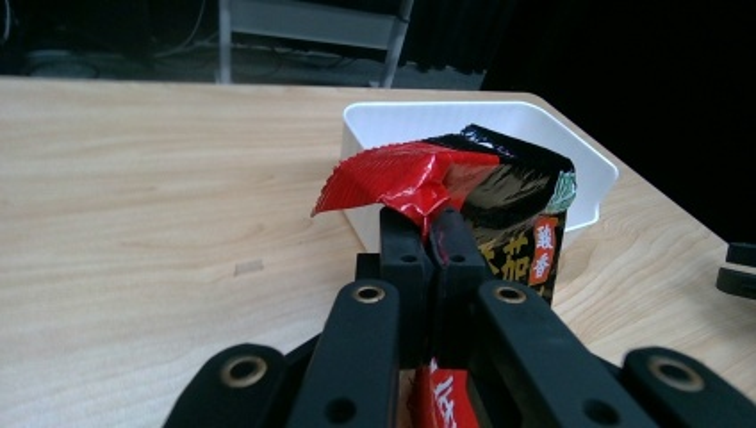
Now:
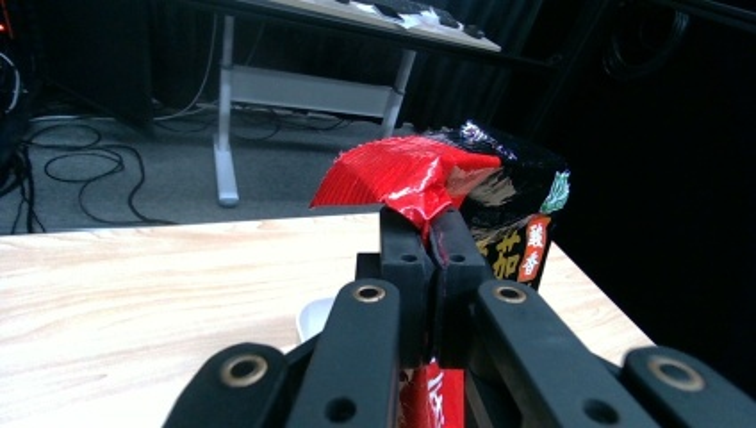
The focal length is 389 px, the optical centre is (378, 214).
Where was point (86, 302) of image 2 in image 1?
[125, 134]
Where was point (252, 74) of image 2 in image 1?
[251, 0]
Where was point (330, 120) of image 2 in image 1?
[332, 58]
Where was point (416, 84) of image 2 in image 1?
[419, 18]
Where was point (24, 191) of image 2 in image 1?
hidden
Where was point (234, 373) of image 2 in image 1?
on the gripper
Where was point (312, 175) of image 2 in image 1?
hidden
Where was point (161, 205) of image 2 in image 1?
hidden
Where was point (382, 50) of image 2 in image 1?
out of view
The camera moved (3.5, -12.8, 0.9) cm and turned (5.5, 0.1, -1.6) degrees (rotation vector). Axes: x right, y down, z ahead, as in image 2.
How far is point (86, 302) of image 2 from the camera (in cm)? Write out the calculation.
Match in image 1: (125, 134)
Lens distortion: small
With the camera's turn undone = (125, 134) rotated by (-5.5, -0.1, 1.6) degrees = (130, 165)
Disparity in y = 165 - 302 = -137 px
Pixels from centre = 165 - 214 = -49 px
Depth = (focal length × move down - pixels from centre × move ahead) / disparity = (389 × (-12.8) - (-49) × 0.9) / (-137) = (-4979.2 - (-44.1)) / (-137) = -4935.1 / (-137) = 36.0 cm
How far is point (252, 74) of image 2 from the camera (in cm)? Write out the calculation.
Match in image 1: (251, 0)
Lens distortion: small
With the camera's turn undone = (251, 0) rotated by (-5.5, -0.1, 1.6) degrees = (261, 43)
Disparity in y = 43 - 74 = -31 px
Pixels from centre = 43 - 214 = -171 px
Depth = (focal length × move down - pixels from centre × move ahead) / disparity = (389 × (-12.8) - (-171) × 0.9) / (-31) = (-4979.2 - (-153.9)) / (-31) = -4825.3 / (-31) = 155.7 cm
